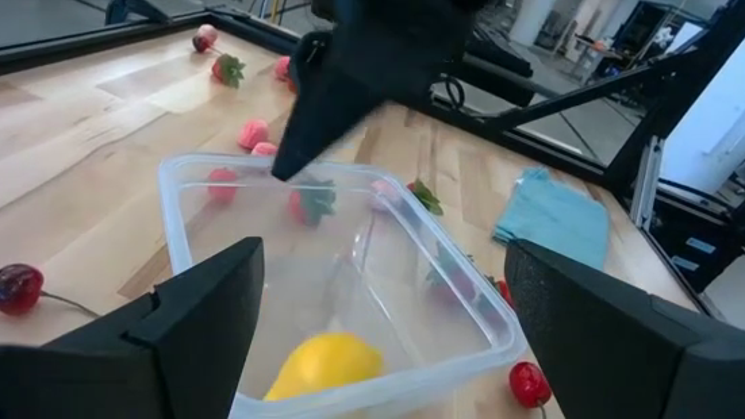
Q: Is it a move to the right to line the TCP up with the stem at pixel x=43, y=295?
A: No.
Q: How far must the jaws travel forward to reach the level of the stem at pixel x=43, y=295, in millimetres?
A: 110 mm.
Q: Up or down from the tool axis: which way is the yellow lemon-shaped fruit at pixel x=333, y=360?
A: Down.
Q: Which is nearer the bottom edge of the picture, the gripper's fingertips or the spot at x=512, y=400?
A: The spot at x=512, y=400.
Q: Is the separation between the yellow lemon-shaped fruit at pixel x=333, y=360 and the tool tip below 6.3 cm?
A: No.
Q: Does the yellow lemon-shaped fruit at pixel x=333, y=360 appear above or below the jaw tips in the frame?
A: Below.
